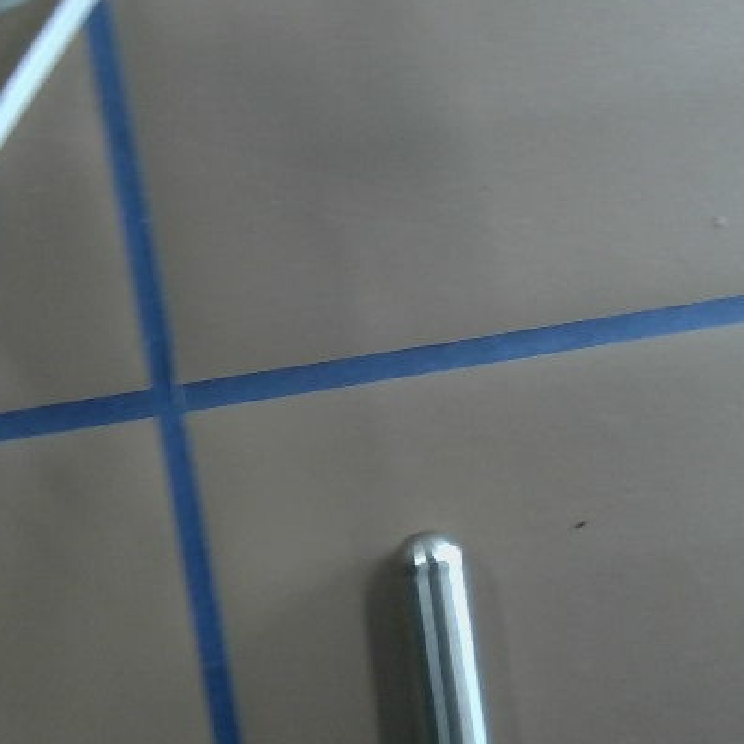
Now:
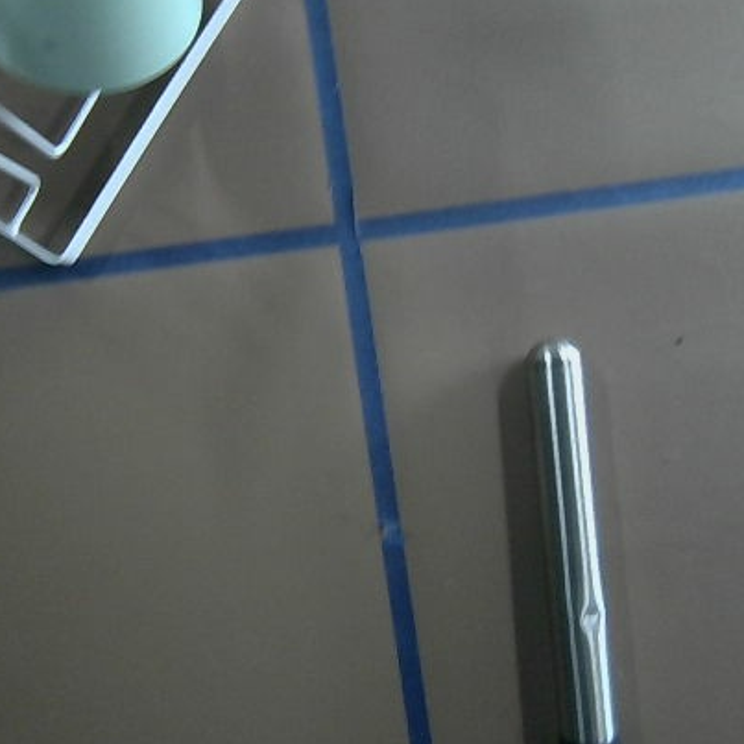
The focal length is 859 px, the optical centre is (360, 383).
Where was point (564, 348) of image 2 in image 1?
[439, 546]
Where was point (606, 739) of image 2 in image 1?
out of view
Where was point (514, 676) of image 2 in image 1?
out of view
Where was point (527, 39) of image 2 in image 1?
[382, 162]
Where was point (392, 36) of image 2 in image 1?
[217, 158]
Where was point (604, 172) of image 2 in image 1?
[482, 320]
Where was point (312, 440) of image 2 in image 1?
[126, 668]
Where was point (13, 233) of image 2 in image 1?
out of view
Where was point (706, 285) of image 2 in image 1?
[610, 453]
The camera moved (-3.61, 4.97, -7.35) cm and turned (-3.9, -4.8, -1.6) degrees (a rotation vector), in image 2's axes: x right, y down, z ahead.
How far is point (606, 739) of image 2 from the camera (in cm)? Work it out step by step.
Match in image 1: out of view, so can't triangulate
Depth by eye: about 36.6 cm
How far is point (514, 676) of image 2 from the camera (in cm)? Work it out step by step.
Match in image 1: out of view, so can't triangulate
Depth by eye: about 38.1 cm
